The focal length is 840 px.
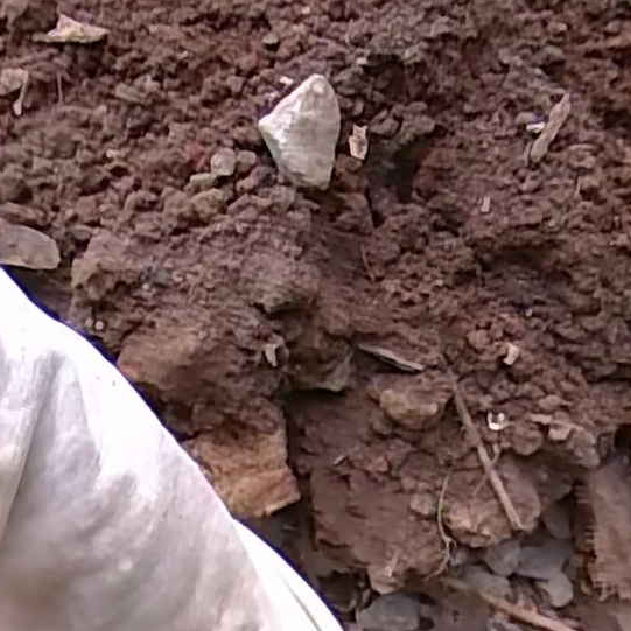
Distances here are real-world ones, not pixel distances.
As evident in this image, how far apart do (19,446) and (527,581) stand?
1.301 feet

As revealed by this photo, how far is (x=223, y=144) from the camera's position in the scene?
419mm

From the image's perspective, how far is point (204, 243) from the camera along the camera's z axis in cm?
40.0

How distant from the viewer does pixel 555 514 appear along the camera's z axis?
56.6 cm

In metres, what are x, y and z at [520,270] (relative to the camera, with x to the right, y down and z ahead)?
(0.106, -0.022, 0.443)

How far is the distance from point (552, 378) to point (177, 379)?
0.196 metres

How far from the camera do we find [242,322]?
0.395m

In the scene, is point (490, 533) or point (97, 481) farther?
point (490, 533)

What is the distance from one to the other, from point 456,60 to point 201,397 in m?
0.203

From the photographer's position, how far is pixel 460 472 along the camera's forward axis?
1.438 feet

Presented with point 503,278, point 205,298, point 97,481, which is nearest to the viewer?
point 97,481

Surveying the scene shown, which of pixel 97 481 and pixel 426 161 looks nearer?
pixel 97 481

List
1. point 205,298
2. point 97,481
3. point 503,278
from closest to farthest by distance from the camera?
point 97,481 → point 205,298 → point 503,278

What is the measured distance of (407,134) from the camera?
422 millimetres

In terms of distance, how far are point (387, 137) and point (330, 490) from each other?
19.3 cm

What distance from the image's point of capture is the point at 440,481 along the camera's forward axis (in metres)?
0.443

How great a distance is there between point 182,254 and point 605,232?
0.706 ft

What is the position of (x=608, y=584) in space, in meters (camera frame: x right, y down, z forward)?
(0.179, 0.166, 0.513)

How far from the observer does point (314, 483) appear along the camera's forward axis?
0.472 metres

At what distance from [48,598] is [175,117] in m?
0.245

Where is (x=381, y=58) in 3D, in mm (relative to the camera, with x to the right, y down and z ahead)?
(31, -122, 415)

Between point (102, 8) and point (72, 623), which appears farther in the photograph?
point (102, 8)

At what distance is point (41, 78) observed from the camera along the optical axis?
0.433 metres
